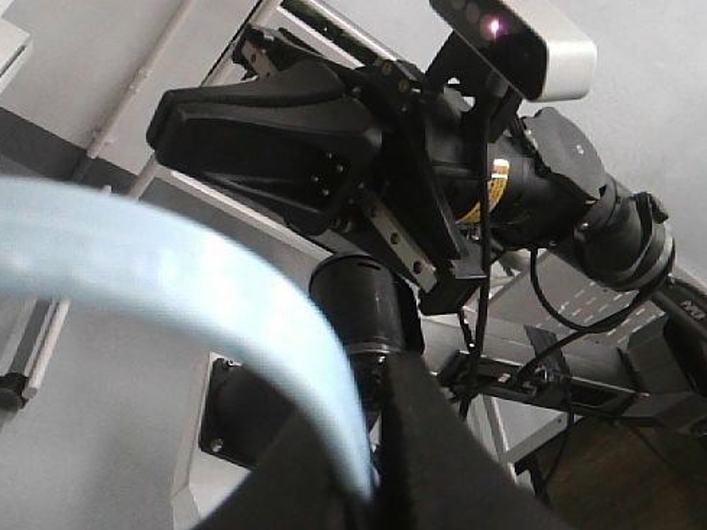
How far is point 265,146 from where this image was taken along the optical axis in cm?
26.1

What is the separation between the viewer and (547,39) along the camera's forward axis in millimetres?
248

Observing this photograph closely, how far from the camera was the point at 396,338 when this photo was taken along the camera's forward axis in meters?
0.456

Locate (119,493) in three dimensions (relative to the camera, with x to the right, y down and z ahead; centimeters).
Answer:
(-39.8, 38.7, 125.0)

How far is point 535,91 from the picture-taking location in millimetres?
258

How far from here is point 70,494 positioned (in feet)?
3.928

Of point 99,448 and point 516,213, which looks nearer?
point 516,213

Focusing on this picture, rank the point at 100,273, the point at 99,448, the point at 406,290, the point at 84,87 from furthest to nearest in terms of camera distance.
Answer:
1. the point at 84,87
2. the point at 99,448
3. the point at 406,290
4. the point at 100,273

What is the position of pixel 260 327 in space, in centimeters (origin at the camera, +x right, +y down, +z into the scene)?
(-1.0, 0.7, 7.8)

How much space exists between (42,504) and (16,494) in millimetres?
43

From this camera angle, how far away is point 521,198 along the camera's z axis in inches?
14.11

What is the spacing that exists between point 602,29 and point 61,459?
1.121 metres

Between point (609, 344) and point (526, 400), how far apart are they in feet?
0.298

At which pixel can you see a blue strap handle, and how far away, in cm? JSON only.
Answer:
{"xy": [140, 270], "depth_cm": 7.2}

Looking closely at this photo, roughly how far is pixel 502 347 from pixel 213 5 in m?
1.067

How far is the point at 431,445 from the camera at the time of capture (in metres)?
0.087

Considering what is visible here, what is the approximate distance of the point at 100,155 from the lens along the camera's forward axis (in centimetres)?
156.4

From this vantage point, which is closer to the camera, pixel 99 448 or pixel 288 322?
pixel 288 322
